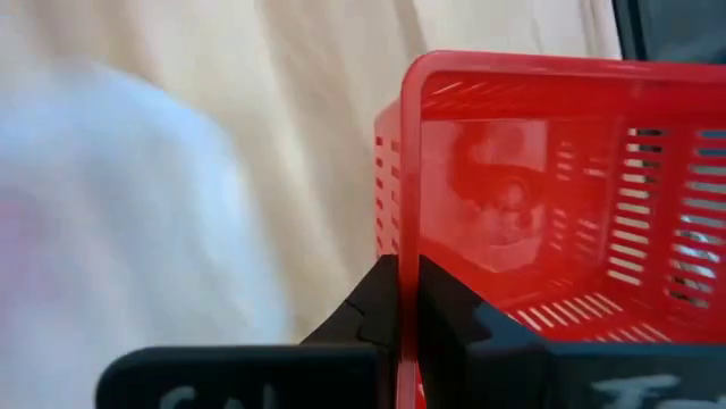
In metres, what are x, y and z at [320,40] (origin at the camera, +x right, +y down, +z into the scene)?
(-0.034, -0.122, 0.266)

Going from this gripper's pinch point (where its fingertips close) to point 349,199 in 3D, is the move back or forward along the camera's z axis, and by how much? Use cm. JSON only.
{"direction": "forward", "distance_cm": 17.7}

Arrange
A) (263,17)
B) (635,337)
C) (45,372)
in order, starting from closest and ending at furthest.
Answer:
(635,337) → (263,17) → (45,372)

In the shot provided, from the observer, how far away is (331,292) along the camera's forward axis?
29.7cm

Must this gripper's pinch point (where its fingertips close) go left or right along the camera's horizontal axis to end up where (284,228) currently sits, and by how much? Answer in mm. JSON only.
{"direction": "left", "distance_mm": 74}

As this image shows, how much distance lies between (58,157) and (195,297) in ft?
0.491

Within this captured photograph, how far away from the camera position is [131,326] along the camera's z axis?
0.296 m

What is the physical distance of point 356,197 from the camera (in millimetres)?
286

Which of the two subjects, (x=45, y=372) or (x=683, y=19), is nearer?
(x=683, y=19)

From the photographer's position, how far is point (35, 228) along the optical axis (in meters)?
0.287

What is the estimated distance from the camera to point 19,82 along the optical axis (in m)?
0.272

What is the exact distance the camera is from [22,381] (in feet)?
0.994

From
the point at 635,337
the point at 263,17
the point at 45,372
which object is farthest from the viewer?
the point at 45,372

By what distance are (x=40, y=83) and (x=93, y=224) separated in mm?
111

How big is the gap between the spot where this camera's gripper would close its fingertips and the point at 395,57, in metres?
0.204

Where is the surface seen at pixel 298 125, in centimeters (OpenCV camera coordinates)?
(-5.1, -6.2, 27.6)

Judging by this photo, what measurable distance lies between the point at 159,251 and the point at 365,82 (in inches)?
8.15

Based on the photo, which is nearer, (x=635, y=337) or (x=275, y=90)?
(x=635, y=337)

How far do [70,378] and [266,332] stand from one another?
170mm

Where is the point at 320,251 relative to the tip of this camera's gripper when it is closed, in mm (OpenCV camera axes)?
(-47, 15, 184)

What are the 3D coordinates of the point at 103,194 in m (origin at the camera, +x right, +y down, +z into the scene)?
(-0.205, -0.011, 0.283)

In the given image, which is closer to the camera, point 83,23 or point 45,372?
point 83,23

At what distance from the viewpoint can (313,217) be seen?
28.7 cm

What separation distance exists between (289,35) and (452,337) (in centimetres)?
26.0

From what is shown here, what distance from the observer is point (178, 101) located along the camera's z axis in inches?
10.75

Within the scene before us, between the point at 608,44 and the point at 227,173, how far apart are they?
0.296 m

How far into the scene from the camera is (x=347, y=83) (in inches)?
10.65
